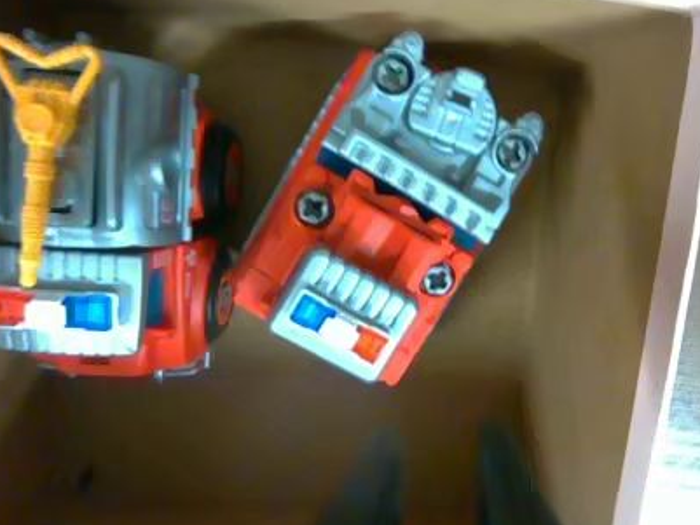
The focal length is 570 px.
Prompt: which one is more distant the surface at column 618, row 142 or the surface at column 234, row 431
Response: The surface at column 234, row 431

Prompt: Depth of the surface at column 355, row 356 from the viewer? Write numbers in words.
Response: Fourteen centimetres

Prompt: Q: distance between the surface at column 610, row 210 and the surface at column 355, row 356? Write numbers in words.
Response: Nine centimetres

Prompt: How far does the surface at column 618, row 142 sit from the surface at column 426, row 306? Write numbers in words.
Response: Seven centimetres

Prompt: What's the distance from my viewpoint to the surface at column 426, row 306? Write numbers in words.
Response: Seventeen centimetres

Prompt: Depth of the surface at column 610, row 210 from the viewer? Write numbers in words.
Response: Sixteen centimetres

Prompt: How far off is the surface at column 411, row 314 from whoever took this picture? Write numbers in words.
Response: Fourteen centimetres

